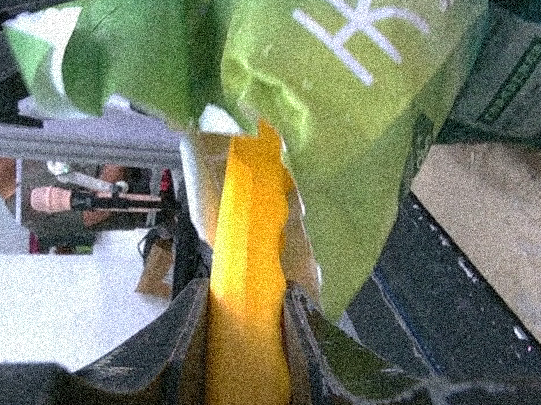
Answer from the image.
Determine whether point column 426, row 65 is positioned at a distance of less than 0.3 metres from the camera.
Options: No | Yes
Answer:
Yes
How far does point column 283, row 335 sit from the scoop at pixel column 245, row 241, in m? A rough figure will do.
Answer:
0.03 metres.
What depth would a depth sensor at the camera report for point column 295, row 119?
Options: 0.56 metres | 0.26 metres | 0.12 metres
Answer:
0.12 metres
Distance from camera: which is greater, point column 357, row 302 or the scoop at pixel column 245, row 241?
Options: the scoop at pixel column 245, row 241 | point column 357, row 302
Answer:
point column 357, row 302
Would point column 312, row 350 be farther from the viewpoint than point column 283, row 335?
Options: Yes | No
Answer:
No
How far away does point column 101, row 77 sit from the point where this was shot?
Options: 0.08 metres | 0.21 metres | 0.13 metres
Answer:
0.13 metres
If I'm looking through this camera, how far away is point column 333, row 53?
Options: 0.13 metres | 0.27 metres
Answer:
0.13 metres
